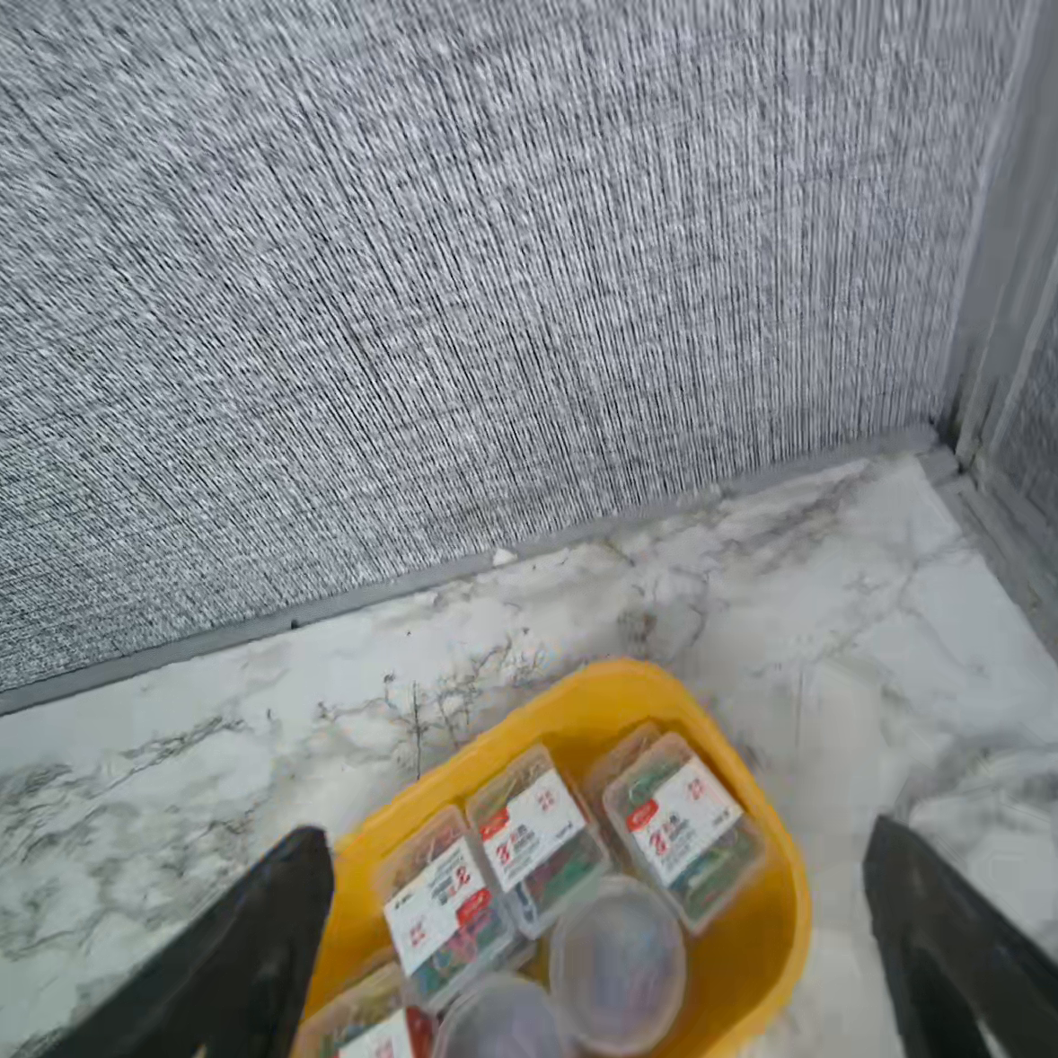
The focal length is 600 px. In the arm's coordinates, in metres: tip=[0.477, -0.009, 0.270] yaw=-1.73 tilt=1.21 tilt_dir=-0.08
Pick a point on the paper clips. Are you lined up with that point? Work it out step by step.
Paper clips: pixel (533, 830)
Going straight down, the gripper lands at: (715, 1015)
Offset right in the image: about -0.082 m
Offset up in the image: about 0.072 m
Image right, in the arm's axes = (cos(yaw), sin(yaw)) = (cos(-1.73), sin(-1.73)) = (-0.159, -0.987)
Image up, in the arm's axes = (-sin(yaw), cos(yaw)) = (0.987, -0.159)
Move = offset right * image right + offset up * image up = -0.082 * (-0.159, -0.987) + 0.072 * (0.987, -0.159) = (0.084, 0.069) m
Goal = tip + move = (0.477, -0.009) + (0.084, 0.069) = (0.561, 0.060) m
Length of the move = sqrt(0.084^2 + 0.069^2) = 0.109 m
Lined up (within 0.02 m)? 0.109 >= 0.02, so no
